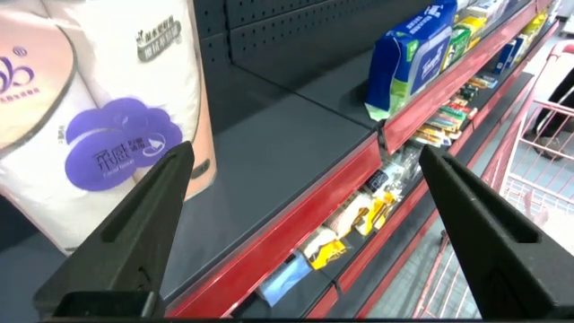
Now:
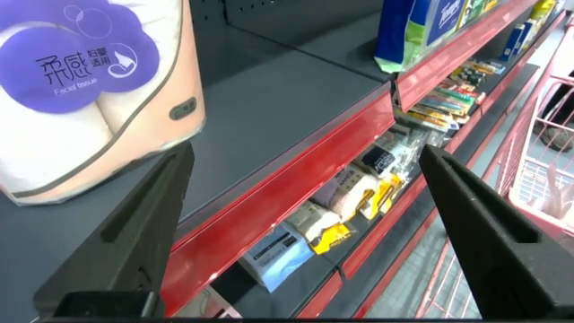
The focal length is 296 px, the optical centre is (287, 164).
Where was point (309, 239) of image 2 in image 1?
[308, 255]
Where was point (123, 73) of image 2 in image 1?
[154, 152]
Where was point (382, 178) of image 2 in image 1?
[376, 196]
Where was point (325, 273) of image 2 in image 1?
[322, 287]
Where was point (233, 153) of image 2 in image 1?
[241, 206]
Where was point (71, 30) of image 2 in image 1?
[117, 130]
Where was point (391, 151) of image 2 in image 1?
[385, 170]
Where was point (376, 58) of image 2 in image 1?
[366, 105]
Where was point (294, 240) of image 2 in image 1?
[294, 256]
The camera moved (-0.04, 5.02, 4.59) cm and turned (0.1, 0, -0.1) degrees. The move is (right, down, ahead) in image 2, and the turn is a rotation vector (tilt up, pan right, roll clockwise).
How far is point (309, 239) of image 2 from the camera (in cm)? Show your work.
Match in image 1: (308, 255)
Lens distortion: small
With the camera's turn undone = (308, 255) rotated by (-0.1, 0, 0.1) degrees = (308, 256)
Parallax in y = 256 − 239 = 17 px
Pixels from centre = 256 − 164 = 92 px
Depth = (focal length × move down − pixels from centre × move ahead) / parallax = (296 × 5.02 − 92 × 4.59) / 17 = (1485.92 − 422.28) / 17 = 1063.64 / 17 = 62.6 cm
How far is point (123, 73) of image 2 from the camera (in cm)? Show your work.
Match in image 1: (154, 152)
Lens distortion: small
With the camera's turn undone = (154, 152) rotated by (-0.1, 0, 0.1) degrees = (154, 152)
Parallax in y = 152 − 73 = 79 px
Pixels from centre = 152 − 164 = -12 px
Depth = (focal length × move down − pixels from centre × move ahead) / parallax = (296 × 5.02 − (-12) × 4.59) / 79 = (1485.92 − (-55.08)) / 79 = 1541 / 79 = 19.5 cm
